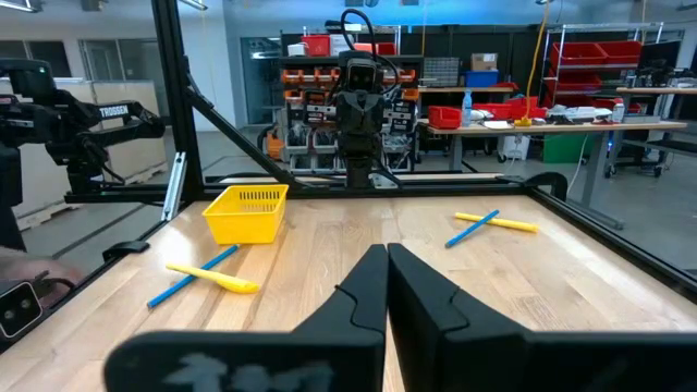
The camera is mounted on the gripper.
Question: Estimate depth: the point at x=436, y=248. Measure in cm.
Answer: About 52.6 centimetres

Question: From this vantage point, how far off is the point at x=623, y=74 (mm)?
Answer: About 3736 millimetres

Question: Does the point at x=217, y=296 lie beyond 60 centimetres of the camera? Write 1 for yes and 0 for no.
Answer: 0

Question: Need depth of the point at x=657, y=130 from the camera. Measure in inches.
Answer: About 95.7 inches

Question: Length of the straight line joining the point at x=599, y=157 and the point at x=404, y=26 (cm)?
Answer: About 272.2 centimetres

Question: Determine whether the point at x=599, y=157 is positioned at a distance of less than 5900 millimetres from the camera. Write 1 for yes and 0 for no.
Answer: 1

